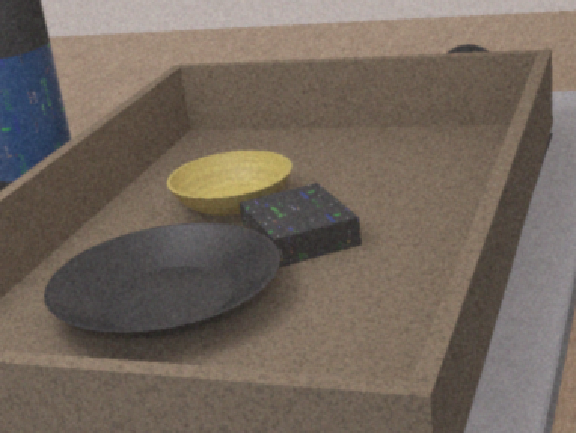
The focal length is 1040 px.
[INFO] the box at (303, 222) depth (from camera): 82cm
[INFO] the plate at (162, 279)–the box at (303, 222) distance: 12cm
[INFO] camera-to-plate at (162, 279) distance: 81cm
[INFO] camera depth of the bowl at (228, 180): 97cm
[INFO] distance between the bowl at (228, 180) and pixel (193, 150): 13cm
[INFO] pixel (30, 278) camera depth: 85cm
